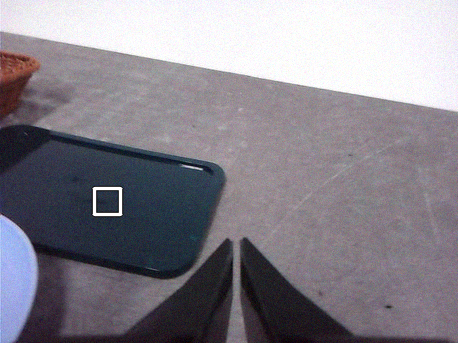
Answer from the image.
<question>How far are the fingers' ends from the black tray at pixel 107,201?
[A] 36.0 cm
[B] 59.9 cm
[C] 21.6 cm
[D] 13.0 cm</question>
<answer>C</answer>
